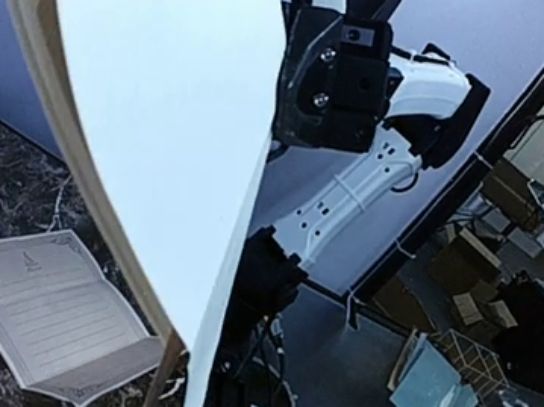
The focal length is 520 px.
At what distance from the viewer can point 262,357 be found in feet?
2.191

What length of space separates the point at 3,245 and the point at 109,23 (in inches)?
21.13

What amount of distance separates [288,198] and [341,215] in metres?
0.265

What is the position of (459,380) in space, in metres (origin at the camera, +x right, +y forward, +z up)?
(0.364, 0.936, -0.351)

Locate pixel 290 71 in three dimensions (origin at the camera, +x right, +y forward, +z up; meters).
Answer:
(0.007, 0.193, 0.050)

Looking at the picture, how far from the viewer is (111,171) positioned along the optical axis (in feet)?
0.260

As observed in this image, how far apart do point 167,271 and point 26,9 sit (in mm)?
52

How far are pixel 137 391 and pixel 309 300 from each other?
16.38 inches

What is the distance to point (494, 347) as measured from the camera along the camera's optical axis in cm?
344.8

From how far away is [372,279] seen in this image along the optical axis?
0.910 meters

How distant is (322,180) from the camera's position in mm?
836

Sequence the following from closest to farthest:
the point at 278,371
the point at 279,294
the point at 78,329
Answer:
the point at 78,329 → the point at 279,294 → the point at 278,371

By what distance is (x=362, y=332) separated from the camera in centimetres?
89.9

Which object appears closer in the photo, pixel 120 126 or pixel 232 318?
pixel 120 126

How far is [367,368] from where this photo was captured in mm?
810

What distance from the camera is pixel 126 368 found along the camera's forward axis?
0.521m

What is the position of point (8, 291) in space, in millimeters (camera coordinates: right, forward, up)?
(-272, 489, -96)

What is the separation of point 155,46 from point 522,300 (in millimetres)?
3960

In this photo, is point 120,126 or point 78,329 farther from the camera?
point 78,329

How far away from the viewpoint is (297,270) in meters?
0.595

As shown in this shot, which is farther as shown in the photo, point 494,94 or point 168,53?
point 494,94

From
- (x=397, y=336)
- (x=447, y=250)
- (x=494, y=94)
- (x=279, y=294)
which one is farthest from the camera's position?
(x=447, y=250)

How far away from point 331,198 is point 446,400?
0.494m
